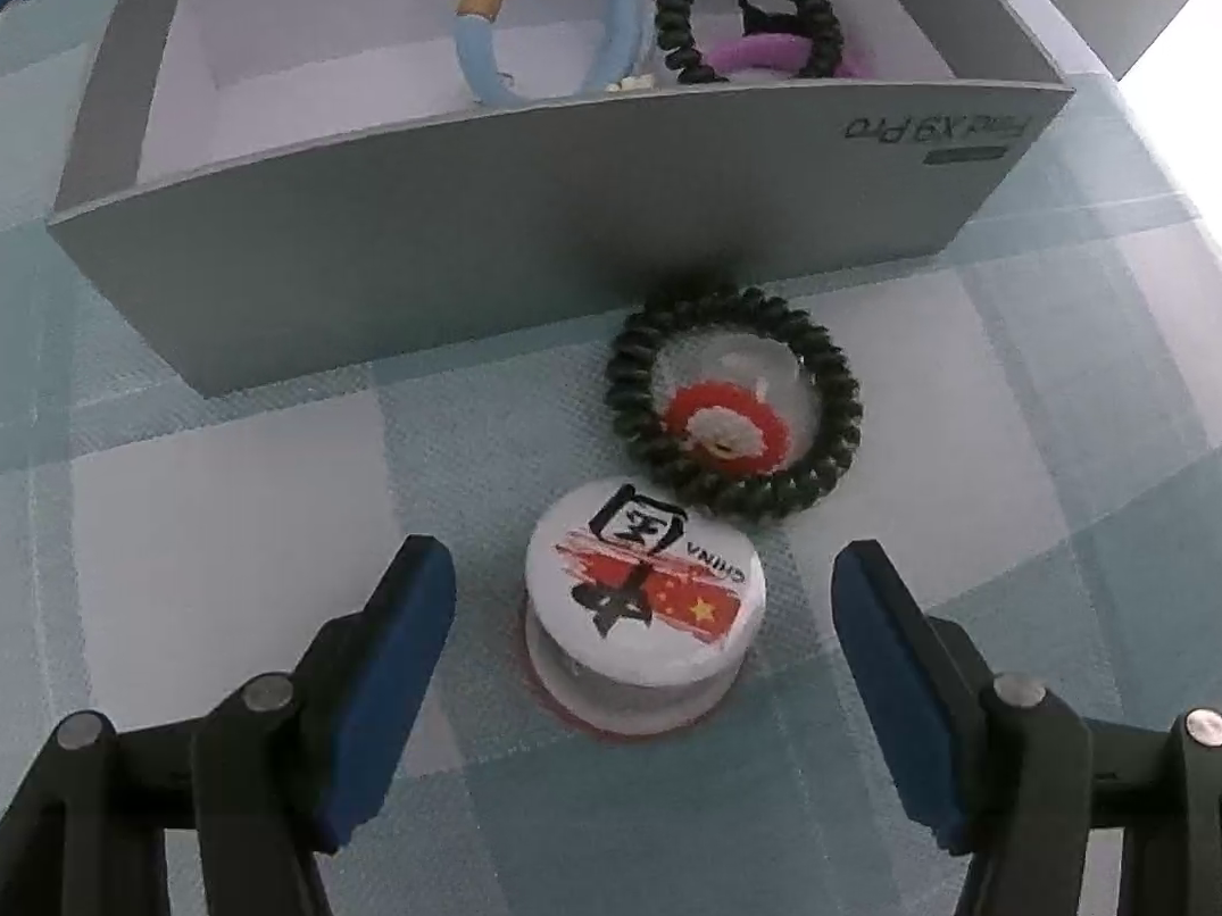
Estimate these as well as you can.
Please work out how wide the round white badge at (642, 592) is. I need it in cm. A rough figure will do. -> ~4 cm
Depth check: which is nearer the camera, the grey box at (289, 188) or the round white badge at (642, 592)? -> The grey box
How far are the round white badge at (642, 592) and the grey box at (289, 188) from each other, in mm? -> ~82 mm
